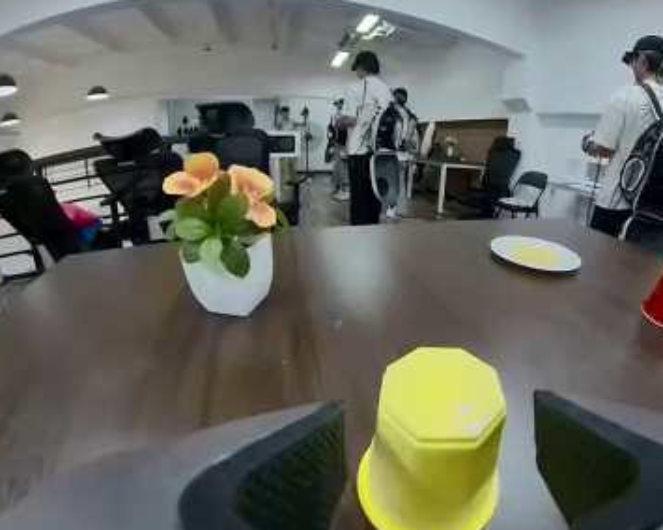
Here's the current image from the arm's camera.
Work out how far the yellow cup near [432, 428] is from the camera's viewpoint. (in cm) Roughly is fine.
9 centimetres
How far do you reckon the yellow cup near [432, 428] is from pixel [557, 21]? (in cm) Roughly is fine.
365 centimetres
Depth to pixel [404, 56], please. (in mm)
4318 millimetres
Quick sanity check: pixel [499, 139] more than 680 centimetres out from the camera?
no
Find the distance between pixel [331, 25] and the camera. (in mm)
3943 millimetres
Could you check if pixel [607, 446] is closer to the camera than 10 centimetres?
yes
